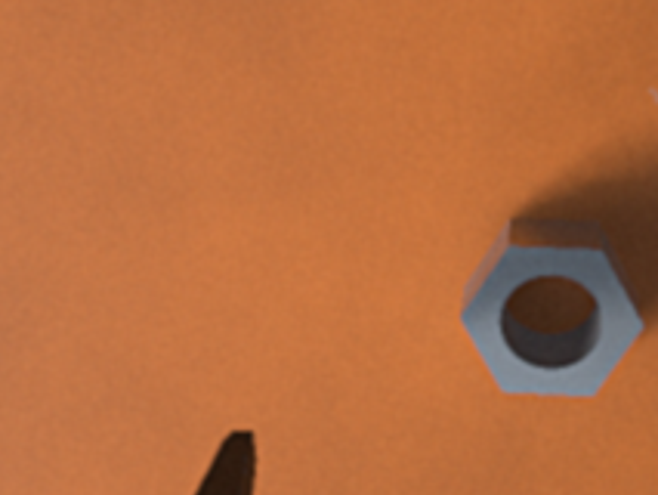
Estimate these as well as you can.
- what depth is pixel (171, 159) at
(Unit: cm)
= 16.6
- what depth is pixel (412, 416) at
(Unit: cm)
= 17.4
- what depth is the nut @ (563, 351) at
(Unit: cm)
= 16.1
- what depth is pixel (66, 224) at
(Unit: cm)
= 17.2
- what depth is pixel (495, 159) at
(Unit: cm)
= 15.9
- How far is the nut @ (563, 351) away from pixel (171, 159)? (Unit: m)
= 0.055
